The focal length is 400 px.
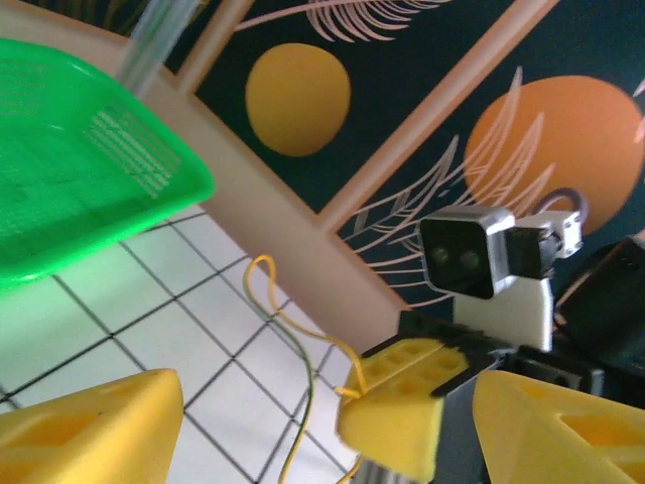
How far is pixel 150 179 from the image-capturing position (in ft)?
1.822

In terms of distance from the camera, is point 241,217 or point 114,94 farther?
point 241,217

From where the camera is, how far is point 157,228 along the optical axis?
0.546 m

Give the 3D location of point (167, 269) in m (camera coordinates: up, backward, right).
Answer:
(-0.032, -0.503, -0.193)

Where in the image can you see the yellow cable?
(272, 292)

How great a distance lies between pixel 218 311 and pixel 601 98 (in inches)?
22.81

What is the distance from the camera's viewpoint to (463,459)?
0.161 meters

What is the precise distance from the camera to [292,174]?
679 mm

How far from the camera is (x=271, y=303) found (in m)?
0.607

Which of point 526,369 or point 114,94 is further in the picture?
point 114,94

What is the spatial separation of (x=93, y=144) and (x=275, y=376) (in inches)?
15.94

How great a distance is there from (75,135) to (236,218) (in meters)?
0.275

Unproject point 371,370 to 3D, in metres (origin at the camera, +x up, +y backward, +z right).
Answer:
(-0.055, -0.175, 0.022)

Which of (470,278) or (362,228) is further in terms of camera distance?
(362,228)

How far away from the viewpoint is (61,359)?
1.105 ft

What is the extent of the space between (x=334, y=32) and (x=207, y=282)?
42.0 centimetres

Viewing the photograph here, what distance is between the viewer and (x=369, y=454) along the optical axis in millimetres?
153

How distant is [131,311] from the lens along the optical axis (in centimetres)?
42.1
